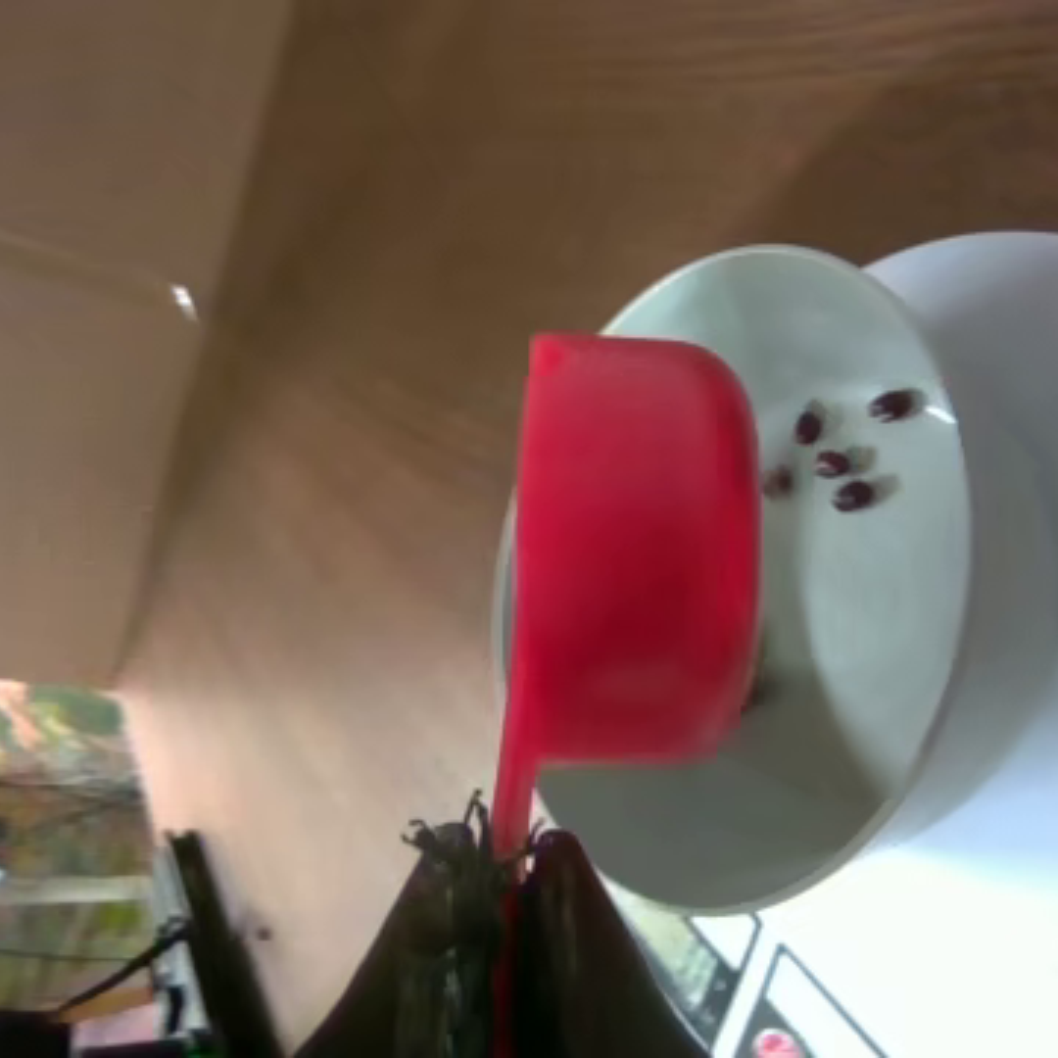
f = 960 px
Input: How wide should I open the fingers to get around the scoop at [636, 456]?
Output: approximately 1.0 inches
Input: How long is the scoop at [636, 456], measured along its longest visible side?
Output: approximately 2.0 inches
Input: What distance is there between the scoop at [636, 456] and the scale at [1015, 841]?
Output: approximately 4.3 inches
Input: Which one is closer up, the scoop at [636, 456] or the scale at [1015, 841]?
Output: the scoop
